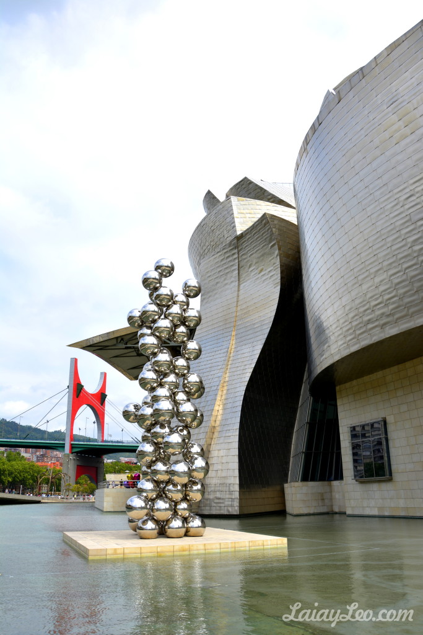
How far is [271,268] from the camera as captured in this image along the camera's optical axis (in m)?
21.8

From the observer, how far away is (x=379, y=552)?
294 inches

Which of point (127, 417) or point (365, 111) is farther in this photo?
point (365, 111)

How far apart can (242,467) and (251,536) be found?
10.7 meters

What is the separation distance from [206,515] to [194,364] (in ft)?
21.7

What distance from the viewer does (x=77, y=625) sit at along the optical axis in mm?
3635

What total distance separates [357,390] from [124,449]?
154ft

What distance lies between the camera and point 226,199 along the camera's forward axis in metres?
25.0

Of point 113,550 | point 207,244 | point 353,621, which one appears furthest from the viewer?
point 207,244

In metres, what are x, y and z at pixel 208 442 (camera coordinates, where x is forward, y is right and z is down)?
(20.73, -0.12, 5.03)

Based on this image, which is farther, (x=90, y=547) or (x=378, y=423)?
(x=378, y=423)

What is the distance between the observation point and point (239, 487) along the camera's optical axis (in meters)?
19.2

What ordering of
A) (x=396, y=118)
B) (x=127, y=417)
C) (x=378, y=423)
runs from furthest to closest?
1. (x=378, y=423)
2. (x=396, y=118)
3. (x=127, y=417)

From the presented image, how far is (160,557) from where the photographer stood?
7.56 m

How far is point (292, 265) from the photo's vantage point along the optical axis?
2192 centimetres

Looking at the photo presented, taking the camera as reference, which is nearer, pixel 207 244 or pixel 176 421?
pixel 176 421

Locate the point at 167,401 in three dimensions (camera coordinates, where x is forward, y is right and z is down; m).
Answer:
(9.78, -0.84, 1.60)

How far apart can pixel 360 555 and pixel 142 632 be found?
467 centimetres

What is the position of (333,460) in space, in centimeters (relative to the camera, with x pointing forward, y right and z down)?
(2273, 539, 631)

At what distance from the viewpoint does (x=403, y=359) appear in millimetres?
16312

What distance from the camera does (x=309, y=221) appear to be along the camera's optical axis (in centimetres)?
1873

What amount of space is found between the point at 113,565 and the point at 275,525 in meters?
8.65

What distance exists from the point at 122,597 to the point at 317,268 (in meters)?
14.7
